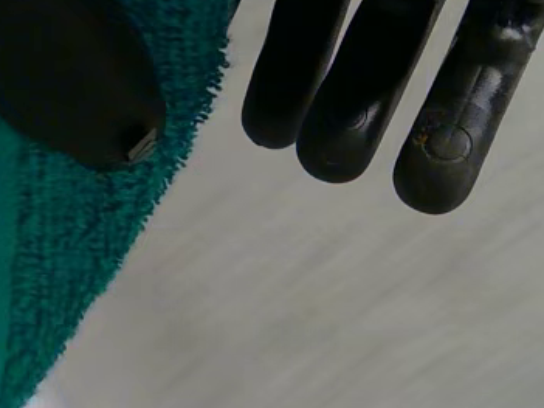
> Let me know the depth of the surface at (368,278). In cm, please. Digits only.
55.8
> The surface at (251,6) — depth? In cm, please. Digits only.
55.0
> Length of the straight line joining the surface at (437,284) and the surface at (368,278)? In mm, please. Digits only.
62
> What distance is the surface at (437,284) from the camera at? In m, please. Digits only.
0.556
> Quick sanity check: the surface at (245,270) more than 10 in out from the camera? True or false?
true
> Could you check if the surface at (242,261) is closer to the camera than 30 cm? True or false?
false
